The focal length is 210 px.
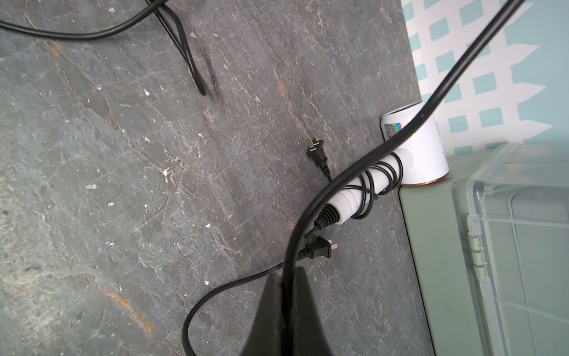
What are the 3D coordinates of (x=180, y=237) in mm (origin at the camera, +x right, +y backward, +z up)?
(-101, -209, -53)

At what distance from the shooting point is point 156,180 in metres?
0.199

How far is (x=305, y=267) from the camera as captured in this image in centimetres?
28.2

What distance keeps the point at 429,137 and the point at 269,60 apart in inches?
10.07

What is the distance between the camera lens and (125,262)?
0.612ft

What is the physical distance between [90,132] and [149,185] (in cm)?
6.0

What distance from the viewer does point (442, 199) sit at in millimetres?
316

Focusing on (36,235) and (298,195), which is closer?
(36,235)

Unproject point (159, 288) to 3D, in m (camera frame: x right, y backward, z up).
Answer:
(-0.116, -0.200, -0.095)

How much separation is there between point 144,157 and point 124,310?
0.408 feet

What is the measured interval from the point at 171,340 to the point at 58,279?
0.104 metres

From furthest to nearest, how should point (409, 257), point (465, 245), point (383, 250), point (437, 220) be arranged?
point (409, 257)
point (383, 250)
point (437, 220)
point (465, 245)

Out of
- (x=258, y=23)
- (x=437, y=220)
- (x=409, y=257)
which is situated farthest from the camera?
(x=409, y=257)

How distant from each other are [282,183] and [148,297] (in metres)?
0.169

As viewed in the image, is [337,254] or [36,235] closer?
[36,235]

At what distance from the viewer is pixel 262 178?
25.4 cm

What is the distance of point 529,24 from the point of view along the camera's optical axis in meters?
0.329

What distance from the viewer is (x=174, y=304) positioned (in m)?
0.206

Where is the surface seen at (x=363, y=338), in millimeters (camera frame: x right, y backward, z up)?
(120, -336, -226)

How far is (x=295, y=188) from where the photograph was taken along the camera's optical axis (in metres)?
0.278

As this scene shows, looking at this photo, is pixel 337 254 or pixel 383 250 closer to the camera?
pixel 337 254

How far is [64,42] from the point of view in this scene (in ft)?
0.547

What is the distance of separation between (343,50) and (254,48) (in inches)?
6.10
